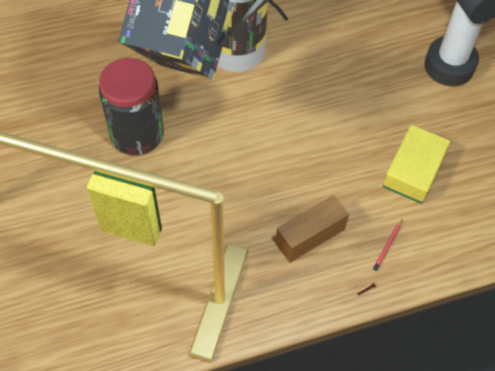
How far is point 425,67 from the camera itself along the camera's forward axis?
124.5 cm

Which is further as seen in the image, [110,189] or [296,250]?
[296,250]

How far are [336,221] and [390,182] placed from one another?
0.376 feet

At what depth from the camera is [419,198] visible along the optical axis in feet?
3.680

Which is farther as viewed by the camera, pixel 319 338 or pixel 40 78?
pixel 40 78

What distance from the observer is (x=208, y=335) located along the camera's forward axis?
40.22 inches

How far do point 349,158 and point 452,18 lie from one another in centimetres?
24.7

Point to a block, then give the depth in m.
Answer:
(312,228), 1.058 m

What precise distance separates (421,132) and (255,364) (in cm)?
80.1

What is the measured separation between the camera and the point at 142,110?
106.8cm

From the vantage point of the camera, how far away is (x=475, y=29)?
1.142 meters

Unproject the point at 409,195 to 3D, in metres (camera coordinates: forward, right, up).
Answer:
(1.129, 0.227, -0.015)

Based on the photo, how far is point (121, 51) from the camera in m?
1.256

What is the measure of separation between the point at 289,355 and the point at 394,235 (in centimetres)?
74.0

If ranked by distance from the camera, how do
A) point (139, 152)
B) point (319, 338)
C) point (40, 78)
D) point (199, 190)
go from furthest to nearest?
point (40, 78) → point (139, 152) → point (319, 338) → point (199, 190)

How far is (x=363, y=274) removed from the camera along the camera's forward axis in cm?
107.9

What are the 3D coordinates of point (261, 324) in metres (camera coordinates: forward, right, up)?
(1.042, 0.019, -0.180)

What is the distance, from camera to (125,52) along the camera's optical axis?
125.5 centimetres
